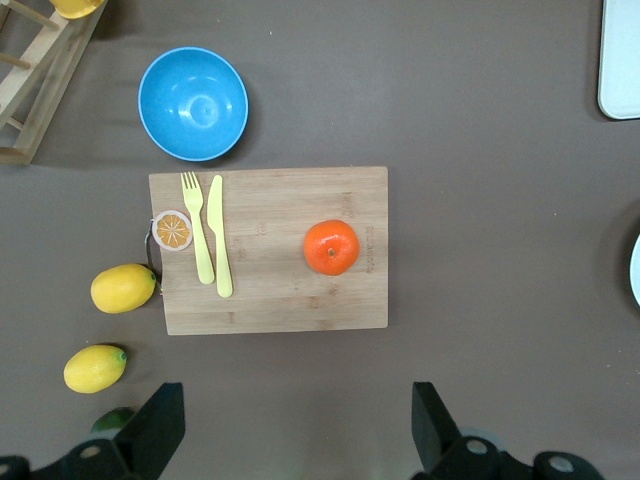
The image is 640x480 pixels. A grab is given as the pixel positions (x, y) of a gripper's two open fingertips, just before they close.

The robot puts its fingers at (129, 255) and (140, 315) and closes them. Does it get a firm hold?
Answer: Yes

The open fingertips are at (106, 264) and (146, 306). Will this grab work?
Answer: Yes

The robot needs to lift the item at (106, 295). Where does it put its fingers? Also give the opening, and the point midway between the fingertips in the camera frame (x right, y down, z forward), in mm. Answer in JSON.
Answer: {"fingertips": [[108, 260], [145, 310]], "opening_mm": 86, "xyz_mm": [-275, 59, 541]}

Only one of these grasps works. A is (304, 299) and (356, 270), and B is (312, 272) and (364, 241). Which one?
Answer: B

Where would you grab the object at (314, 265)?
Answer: [[299, 257], [363, 237]]

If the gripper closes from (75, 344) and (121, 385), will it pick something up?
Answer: Yes

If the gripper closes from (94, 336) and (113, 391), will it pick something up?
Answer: Yes

